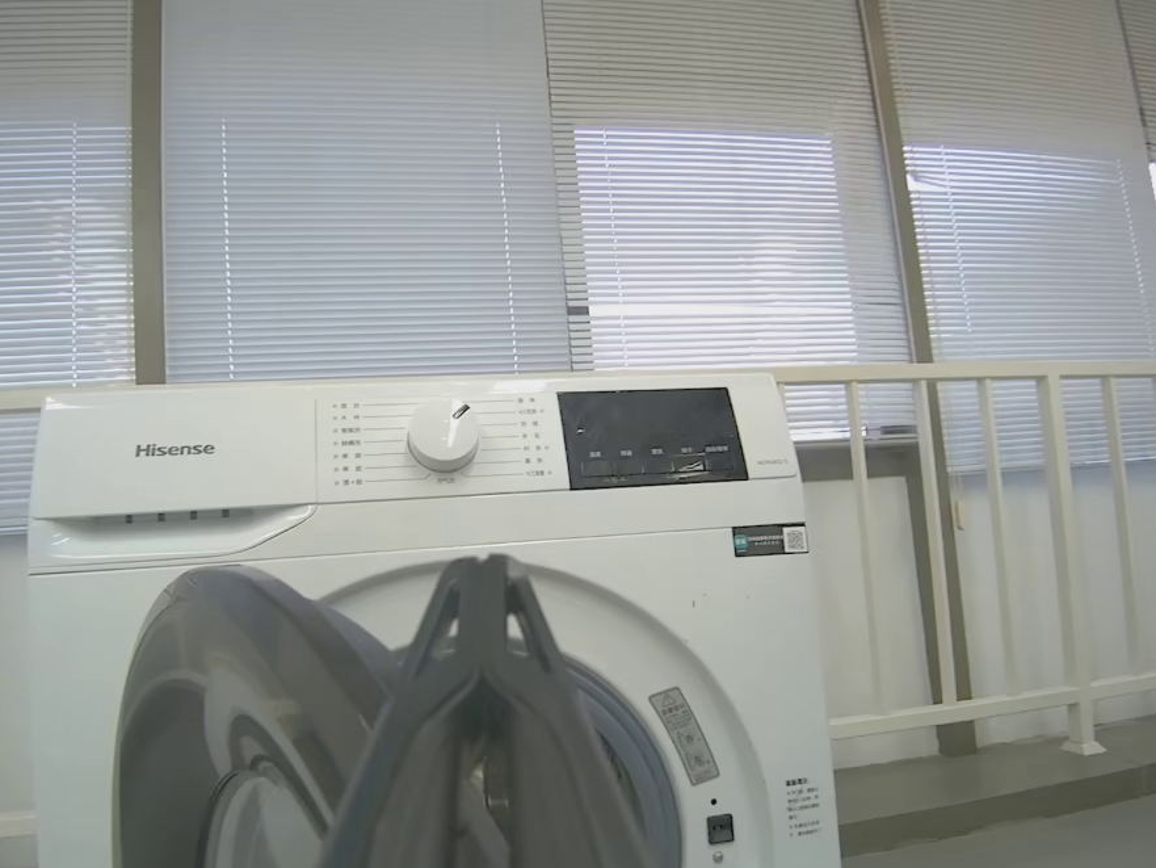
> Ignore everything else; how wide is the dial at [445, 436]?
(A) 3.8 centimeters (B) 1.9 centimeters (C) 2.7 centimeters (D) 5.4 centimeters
D
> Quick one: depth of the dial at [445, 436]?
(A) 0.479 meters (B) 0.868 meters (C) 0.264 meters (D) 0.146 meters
A
